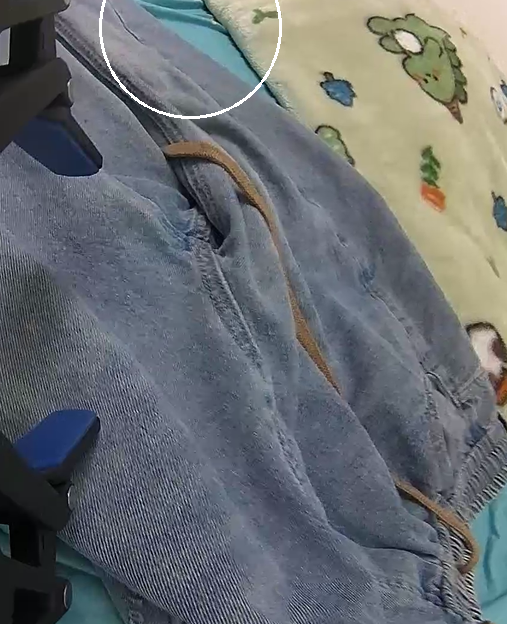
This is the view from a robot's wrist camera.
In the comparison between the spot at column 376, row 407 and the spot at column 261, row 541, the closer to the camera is the spot at column 261, row 541.
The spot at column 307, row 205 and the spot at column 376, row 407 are 159 mm apart.
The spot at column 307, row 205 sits 332 mm from the camera.
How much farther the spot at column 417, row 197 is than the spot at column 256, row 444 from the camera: 286 mm.
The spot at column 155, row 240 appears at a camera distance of 204 mm.
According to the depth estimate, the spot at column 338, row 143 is 447 mm from the camera.
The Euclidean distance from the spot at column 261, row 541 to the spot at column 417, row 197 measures 412 mm.
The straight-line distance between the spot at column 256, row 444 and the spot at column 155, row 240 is 103 mm.
